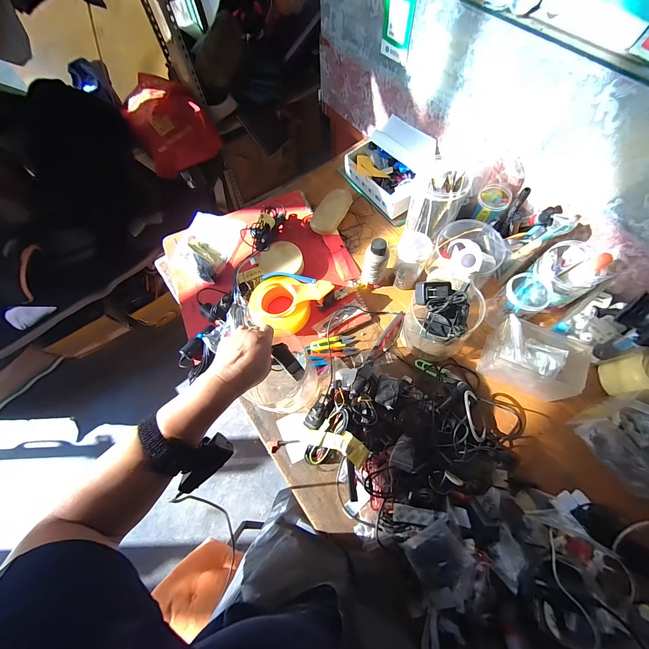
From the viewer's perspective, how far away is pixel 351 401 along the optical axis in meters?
0.533

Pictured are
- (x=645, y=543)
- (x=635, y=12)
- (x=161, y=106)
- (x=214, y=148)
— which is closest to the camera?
(x=635, y=12)

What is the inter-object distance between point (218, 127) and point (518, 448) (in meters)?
1.553

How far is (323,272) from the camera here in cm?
67.2

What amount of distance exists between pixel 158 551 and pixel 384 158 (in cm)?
152.2

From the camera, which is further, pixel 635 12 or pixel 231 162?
pixel 231 162

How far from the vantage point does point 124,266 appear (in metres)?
1.209

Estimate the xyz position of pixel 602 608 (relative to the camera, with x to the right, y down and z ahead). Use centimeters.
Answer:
(36.8, 37.6, 38.5)

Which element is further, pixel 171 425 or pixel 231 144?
pixel 231 144

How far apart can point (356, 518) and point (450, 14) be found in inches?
35.13

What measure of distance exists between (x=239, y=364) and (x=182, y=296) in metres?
0.385

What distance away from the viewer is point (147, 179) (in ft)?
3.913

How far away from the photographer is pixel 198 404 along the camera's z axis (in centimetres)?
33.1

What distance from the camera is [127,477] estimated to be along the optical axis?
0.292 meters

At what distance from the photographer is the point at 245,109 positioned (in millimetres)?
1302

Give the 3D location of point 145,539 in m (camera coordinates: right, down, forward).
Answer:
(-0.669, 0.802, 1.085)

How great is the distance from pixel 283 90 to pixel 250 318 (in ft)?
4.266

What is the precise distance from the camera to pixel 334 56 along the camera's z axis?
786 mm

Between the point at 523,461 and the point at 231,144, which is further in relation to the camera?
the point at 231,144

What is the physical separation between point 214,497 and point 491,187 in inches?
53.18

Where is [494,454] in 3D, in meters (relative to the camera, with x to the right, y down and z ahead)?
(0.295, 0.225, 0.505)

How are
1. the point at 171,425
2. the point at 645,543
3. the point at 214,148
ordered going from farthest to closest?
the point at 214,148 → the point at 645,543 → the point at 171,425

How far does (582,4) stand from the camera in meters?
0.424
